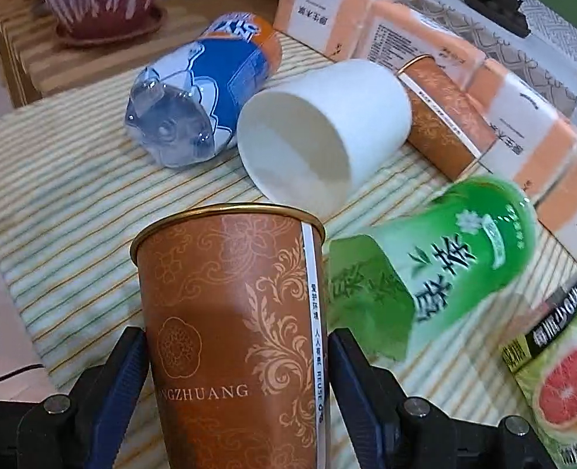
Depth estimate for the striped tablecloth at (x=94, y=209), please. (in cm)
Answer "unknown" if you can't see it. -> 18.2 cm
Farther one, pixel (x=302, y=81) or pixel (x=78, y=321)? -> pixel (x=302, y=81)
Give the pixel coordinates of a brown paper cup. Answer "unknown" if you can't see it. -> (x=234, y=338)
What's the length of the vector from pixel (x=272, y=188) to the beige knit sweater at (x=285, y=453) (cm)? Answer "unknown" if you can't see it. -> unknown
